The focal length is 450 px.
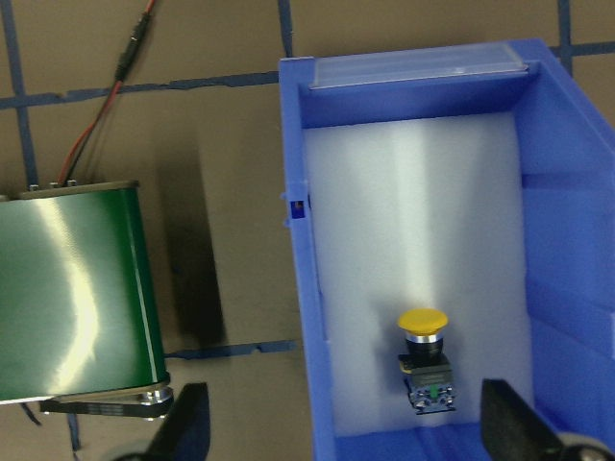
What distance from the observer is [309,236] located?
0.263m

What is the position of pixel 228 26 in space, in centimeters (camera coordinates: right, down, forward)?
(-7.0, -17.5, 38.2)

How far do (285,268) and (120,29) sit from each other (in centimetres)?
25.1

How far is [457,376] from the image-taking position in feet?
1.260

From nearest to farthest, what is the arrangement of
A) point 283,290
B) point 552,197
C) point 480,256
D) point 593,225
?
point 593,225 → point 552,197 → point 480,256 → point 283,290

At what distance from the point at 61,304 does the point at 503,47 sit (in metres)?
0.384

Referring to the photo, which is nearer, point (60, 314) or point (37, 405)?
point (60, 314)

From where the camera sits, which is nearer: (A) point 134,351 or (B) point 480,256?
(A) point 134,351

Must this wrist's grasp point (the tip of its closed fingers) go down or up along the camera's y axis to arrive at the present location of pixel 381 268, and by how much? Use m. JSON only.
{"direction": "up", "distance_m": 0.026}

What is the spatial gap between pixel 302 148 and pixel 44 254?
21.0 cm

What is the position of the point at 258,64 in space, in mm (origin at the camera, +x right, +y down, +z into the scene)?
(-44, -143, 386)

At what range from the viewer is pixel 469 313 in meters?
0.379

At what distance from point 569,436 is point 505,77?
0.271m

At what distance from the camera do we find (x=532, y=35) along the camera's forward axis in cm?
38.4

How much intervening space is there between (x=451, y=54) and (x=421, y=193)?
0.108 meters

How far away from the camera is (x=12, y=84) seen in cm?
38.7

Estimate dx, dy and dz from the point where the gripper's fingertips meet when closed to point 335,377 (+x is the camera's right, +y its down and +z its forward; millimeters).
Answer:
(11, 69, 223)

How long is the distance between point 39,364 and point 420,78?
13.95 inches

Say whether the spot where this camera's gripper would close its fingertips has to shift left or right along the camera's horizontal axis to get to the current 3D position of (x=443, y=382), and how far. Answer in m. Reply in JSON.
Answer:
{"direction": "right", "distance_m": 0.093}

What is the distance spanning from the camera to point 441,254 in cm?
37.4

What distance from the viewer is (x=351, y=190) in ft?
1.210

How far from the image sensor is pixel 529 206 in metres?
0.361

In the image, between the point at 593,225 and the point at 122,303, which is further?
the point at 122,303

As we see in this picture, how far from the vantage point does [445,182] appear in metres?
0.369

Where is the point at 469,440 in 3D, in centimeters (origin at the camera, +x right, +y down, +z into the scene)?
(13.4, 17.6, 37.3)

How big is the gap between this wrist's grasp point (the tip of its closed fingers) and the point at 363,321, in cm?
22.2

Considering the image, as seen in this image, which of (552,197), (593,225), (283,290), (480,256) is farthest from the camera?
(283,290)
